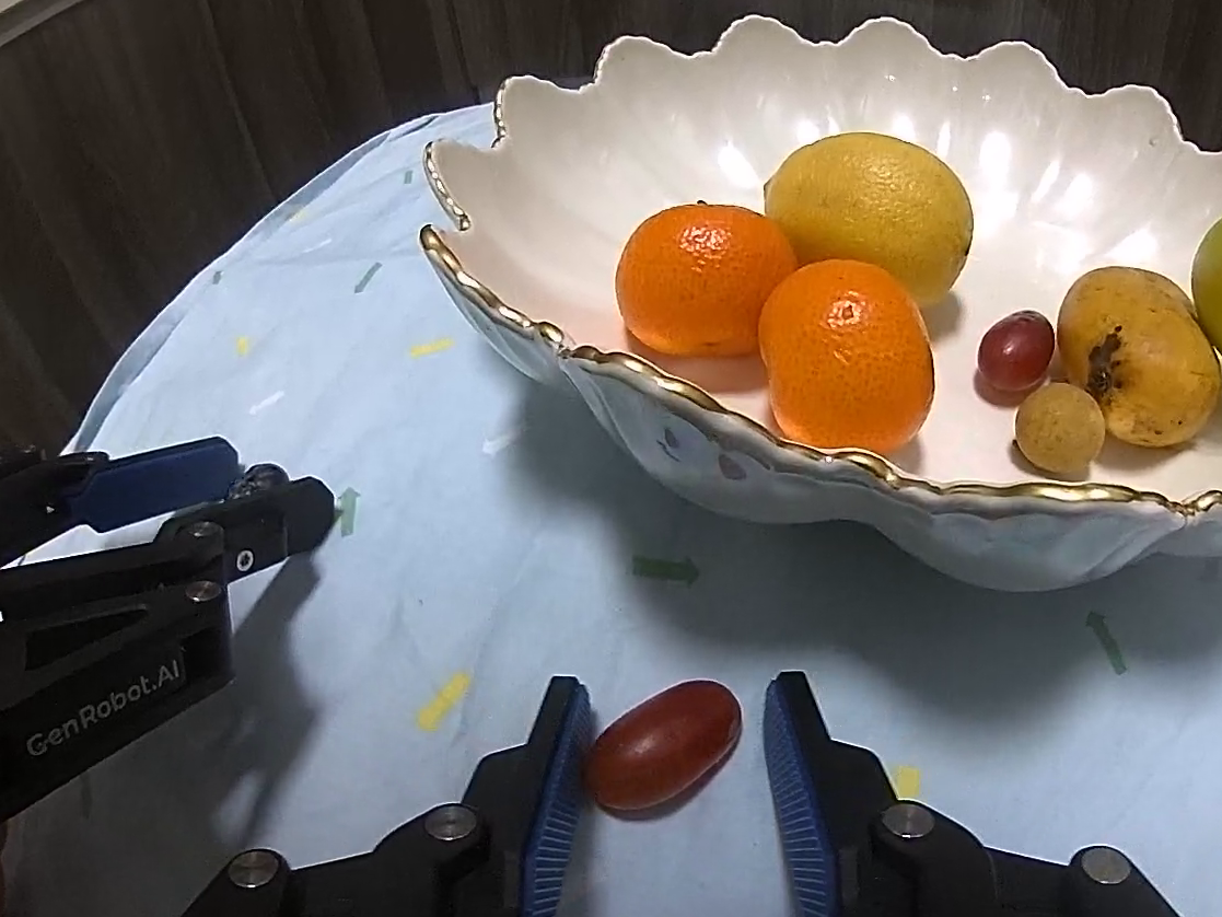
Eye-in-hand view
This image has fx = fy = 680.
When you look at this photo, can you tell me which of the two, the lemon or the white scalloped bowl, is positioned farther away from the camera that took it? Reply in plain English.
Answer:
The lemon is farther.
gripper aperture needed for the red oval grape tomato? Reply in plain English.
Answer:
Somewhere near 1.8 cm.
How far is the small tan fruit seen at column 1057, row 429 from where the picture was taken? Reply in plain English.
Answer:
Its depth is about 13.5 cm.
Find the real distance, not the image one, between the yellow-brown fruit seen at column 1139, row 356 and the red oval grape tomato seen at column 663, row 746. Reply in plain English.
Answer:
About 13.4 cm.
Tell me the distance from the viewpoint to the yellow-brown fruit seen at column 1139, row 356. Reply in plain English.
Answer:
Estimated at 12.6 cm.
Please estimate the real-world length of the red oval grape tomato, taking its longest visible dimension. Reply in plain English.
Answer:
around 3.1 cm
